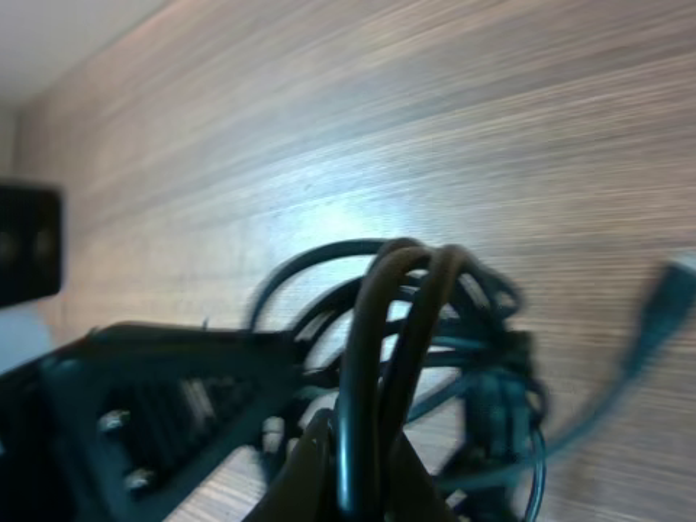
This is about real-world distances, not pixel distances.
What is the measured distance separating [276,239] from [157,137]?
24.4 centimetres

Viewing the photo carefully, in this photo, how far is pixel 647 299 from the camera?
0.774 ft

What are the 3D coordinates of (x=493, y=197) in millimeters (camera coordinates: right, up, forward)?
(91, 39, 292)

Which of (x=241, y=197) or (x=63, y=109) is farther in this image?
(x=63, y=109)

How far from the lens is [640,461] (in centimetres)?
23.1

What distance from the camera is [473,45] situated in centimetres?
31.1

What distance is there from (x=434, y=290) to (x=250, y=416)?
0.09 meters

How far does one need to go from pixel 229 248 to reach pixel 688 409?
363mm

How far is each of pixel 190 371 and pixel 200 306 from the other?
1.057ft

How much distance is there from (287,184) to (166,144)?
209mm

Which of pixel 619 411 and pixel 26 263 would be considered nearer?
pixel 26 263

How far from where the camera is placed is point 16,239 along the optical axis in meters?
0.16

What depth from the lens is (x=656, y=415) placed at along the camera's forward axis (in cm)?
22.8

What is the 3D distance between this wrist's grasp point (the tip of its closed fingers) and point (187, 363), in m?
0.08

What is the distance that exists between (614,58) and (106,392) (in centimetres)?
29.3

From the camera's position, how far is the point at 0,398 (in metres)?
0.13

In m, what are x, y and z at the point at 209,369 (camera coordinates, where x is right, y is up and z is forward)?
(-0.045, -0.035, 0.154)

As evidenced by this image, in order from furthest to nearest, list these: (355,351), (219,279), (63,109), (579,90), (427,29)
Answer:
1. (63,109)
2. (219,279)
3. (427,29)
4. (579,90)
5. (355,351)

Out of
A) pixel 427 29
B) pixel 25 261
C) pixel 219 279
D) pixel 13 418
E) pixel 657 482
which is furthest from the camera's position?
pixel 219 279

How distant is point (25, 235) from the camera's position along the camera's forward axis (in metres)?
0.16

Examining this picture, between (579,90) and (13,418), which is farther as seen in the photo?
(579,90)

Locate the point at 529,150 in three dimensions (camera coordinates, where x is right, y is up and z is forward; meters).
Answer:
(0.110, 0.067, 0.281)

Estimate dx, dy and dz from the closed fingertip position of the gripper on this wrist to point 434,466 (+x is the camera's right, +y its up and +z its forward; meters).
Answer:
(0.053, -0.096, 0.203)

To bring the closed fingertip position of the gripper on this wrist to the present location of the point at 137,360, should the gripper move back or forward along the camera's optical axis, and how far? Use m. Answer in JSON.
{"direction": "forward", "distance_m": 0.052}

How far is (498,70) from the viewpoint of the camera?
299 millimetres

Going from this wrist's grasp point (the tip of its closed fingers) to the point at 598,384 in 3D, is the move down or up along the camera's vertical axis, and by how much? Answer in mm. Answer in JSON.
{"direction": "down", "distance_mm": 31}

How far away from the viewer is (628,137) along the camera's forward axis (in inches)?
9.79
